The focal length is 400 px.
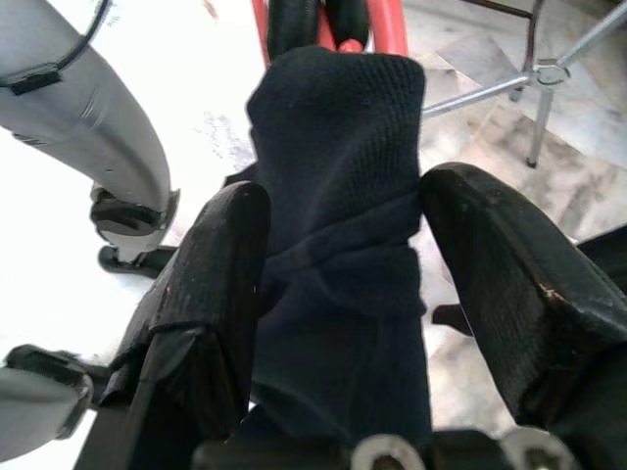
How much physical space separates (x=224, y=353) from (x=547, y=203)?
1157mm

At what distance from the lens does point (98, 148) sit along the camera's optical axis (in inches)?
13.12

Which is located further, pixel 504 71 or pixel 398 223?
pixel 504 71

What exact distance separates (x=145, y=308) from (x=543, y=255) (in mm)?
63

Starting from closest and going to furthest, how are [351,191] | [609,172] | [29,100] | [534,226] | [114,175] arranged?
1. [534,226]
2. [351,191]
3. [29,100]
4. [114,175]
5. [609,172]

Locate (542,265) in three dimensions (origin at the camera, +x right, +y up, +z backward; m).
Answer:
(0.035, -0.006, -0.060)

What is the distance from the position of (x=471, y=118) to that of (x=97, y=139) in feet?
3.162

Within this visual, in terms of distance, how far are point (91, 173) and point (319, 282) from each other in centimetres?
34.8

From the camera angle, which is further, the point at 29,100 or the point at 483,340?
the point at 29,100

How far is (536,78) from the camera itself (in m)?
0.835

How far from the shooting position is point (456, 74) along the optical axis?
1083mm

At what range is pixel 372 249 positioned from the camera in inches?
3.75

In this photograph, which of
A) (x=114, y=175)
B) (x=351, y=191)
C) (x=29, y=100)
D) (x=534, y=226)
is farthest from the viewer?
(x=114, y=175)

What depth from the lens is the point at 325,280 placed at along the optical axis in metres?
0.100

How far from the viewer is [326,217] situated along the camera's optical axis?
0.097 metres

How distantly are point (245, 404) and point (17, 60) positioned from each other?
28.7 cm

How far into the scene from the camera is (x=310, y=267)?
10.0 centimetres

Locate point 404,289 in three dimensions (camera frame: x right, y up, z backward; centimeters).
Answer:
(2.2, -1.5, -9.9)

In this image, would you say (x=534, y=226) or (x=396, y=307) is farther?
(x=396, y=307)

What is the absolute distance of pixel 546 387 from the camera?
60 mm

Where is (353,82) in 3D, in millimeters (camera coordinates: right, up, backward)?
(9, 32, -87)

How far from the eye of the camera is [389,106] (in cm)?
8.7

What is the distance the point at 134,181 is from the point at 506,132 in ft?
3.236
